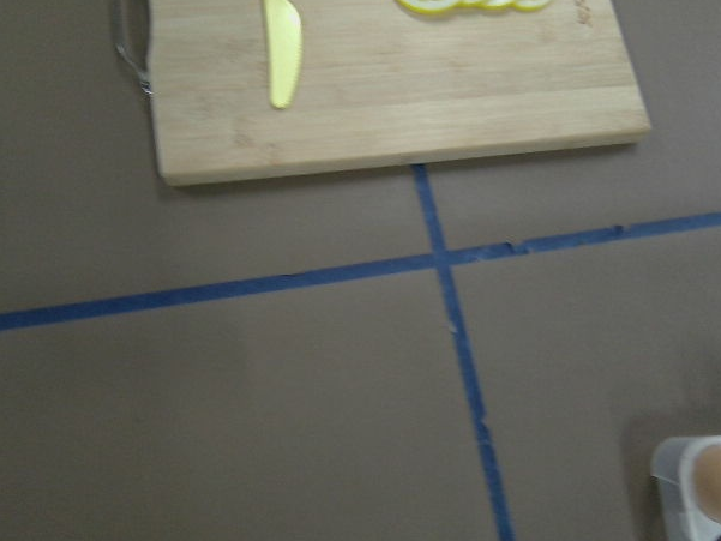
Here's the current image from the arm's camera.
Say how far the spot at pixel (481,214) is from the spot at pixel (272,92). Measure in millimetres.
Best guess: 159 mm.
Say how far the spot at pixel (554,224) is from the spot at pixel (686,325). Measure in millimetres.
Best guess: 112 mm.
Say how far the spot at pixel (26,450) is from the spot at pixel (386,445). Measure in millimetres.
Best guess: 205 mm.
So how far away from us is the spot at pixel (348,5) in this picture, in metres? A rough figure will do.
That's 0.38 m.
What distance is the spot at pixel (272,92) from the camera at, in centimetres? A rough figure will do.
36 cm, roughly.
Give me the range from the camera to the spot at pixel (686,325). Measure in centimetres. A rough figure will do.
Close to 38 cm.
